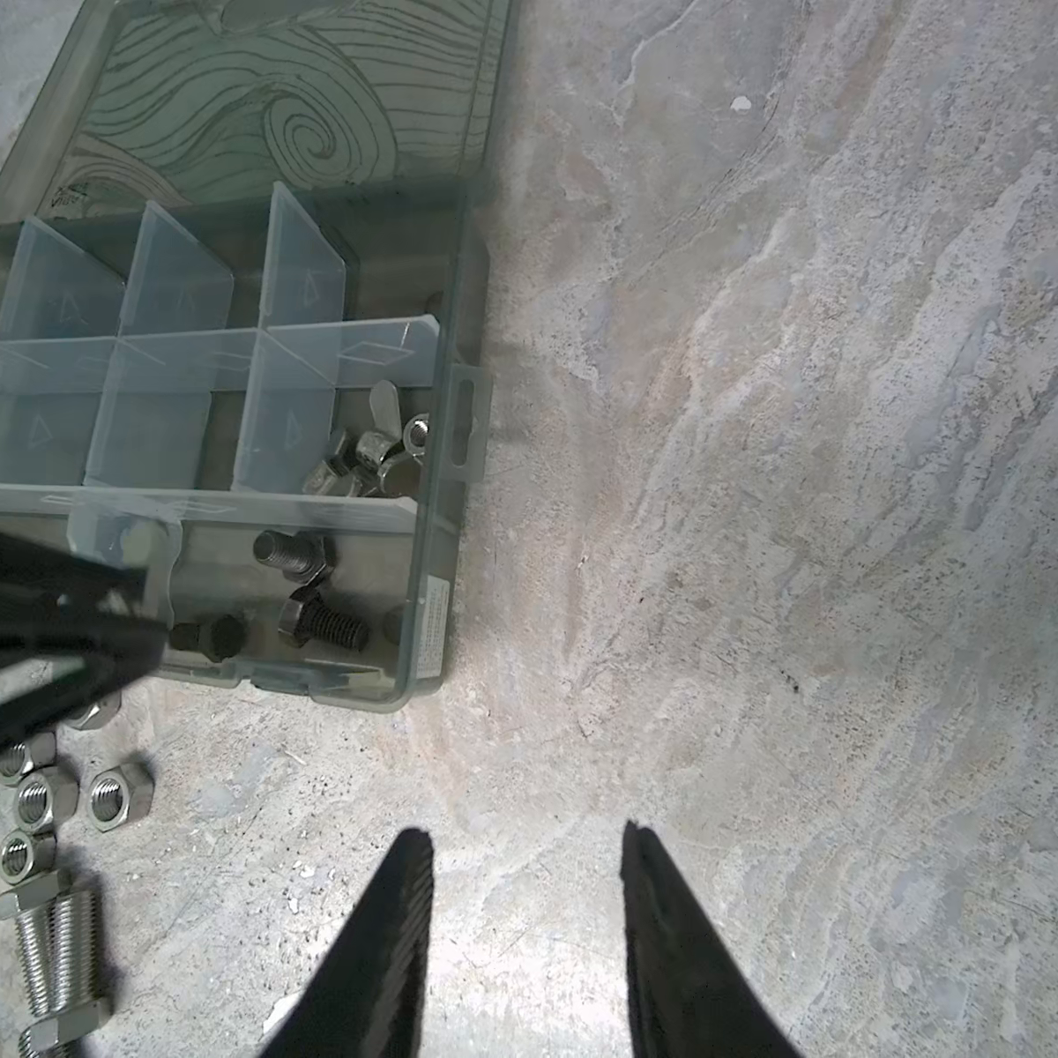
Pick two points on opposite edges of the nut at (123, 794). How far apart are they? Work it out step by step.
Physical size ≈ 3.0 cm
Opposite edges: (87, 809), (153, 783)
Size in pixels = √((153 - 87)² + (809 - 783)²) = 71 px
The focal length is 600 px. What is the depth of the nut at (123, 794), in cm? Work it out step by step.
Depth = focal length · physical size / size in pixels = 600 · 3.0 / 71 = 25.4 cm
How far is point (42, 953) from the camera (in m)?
0.253
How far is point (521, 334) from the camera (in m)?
0.272
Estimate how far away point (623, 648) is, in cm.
23.3
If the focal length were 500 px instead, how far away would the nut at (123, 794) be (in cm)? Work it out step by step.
Depth = focal length · physical size / size in pixels = 500 · 3.0 / 71 = 21.1 cm
